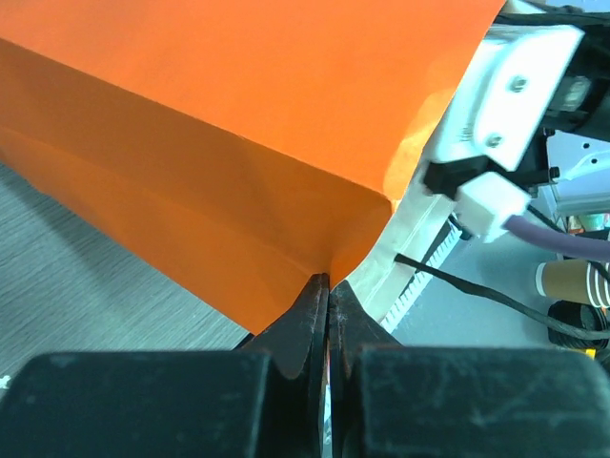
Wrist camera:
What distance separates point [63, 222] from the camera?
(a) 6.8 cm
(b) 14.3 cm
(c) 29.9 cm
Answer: c
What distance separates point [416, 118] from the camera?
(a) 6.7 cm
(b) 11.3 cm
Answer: b
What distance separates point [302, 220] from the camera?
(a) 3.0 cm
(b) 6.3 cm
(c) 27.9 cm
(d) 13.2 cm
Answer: d
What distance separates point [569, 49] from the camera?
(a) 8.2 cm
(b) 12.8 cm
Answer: b
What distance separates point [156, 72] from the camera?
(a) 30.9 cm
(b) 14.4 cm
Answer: b
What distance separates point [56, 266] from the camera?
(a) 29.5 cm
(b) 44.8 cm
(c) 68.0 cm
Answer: a
